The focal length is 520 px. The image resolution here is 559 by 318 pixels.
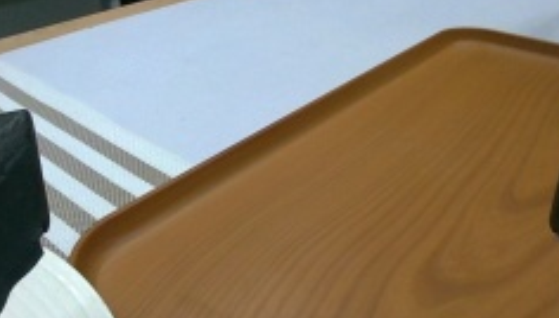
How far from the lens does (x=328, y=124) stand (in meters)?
0.308

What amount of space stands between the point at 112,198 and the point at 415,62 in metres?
0.245

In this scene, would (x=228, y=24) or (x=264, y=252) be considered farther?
(x=228, y=24)

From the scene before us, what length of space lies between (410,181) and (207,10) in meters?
0.331

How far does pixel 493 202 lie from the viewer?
0.245 m

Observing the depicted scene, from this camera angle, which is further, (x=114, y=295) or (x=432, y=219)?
(x=432, y=219)

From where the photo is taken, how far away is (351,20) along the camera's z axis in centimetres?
48.5

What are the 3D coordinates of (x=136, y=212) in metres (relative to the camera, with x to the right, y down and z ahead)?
(-0.062, 0.023, 0.222)

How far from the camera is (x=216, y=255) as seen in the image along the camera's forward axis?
0.212 m

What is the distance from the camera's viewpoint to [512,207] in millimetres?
242

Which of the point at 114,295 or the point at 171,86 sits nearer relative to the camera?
the point at 114,295

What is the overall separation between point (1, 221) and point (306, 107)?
9.59 inches

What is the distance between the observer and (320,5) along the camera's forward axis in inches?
20.68

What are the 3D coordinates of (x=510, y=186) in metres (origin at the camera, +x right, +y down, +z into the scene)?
(0.113, 0.013, 0.257)

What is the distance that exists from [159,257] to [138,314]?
1.17 inches

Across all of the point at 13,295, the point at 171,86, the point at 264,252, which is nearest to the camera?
the point at 13,295

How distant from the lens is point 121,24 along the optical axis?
481 millimetres

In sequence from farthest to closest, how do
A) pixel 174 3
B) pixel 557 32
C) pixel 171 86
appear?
1. pixel 174 3
2. pixel 557 32
3. pixel 171 86

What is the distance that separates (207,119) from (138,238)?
11.9 centimetres

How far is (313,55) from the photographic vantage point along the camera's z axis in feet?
1.348

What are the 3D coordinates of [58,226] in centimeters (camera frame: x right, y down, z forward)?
(-10.1, 3.1, 23.1)

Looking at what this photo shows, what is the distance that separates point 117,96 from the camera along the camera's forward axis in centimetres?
34.9

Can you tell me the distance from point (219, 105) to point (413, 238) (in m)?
0.166
